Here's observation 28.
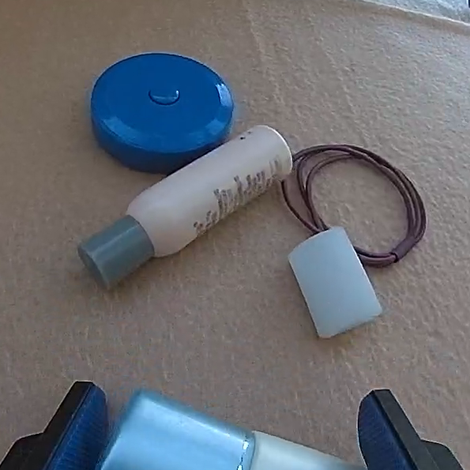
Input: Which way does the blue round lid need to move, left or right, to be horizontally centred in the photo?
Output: Right
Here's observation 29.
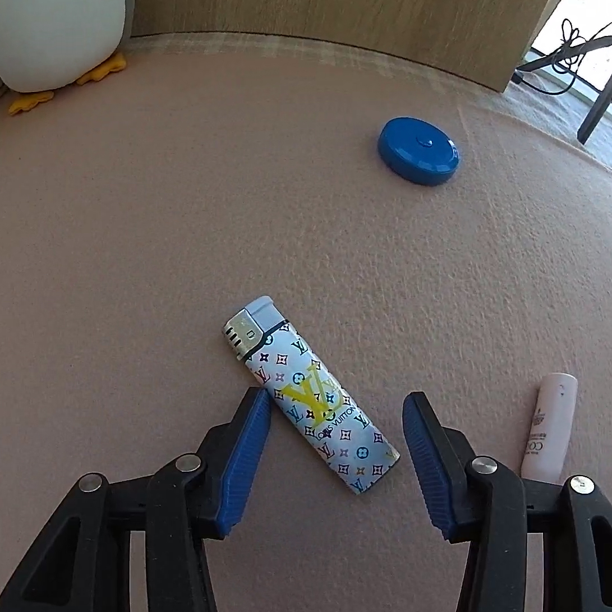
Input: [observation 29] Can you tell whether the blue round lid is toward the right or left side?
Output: Right
